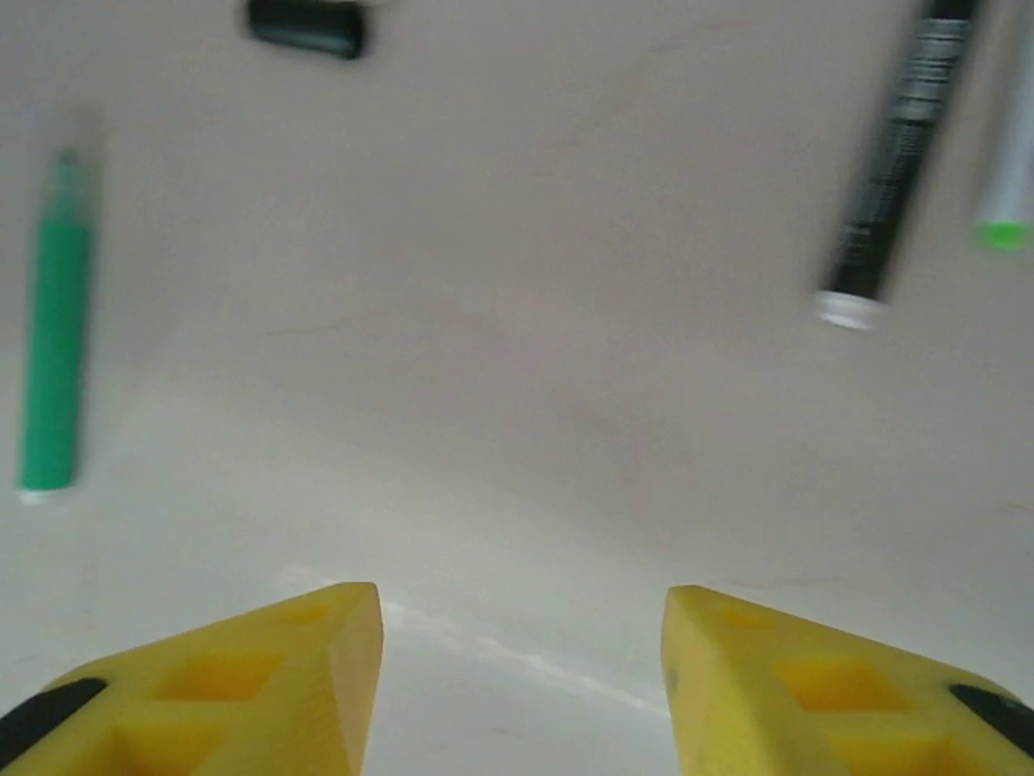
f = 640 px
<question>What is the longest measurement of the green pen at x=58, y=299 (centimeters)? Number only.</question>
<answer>12.6</answer>
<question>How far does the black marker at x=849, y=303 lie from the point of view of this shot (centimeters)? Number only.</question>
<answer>17.2</answer>
